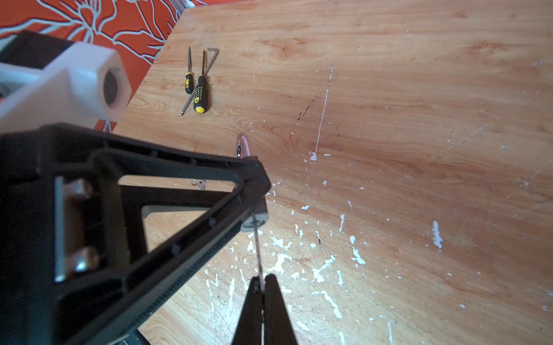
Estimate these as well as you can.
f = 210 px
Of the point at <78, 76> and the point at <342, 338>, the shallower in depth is the point at <78, 76>.
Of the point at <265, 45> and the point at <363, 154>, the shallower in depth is the point at <363, 154>.
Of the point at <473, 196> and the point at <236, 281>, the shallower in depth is the point at <473, 196>.
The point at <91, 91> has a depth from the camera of 10.2 centimeters.
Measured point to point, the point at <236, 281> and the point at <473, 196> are 31.7 centimeters apart.
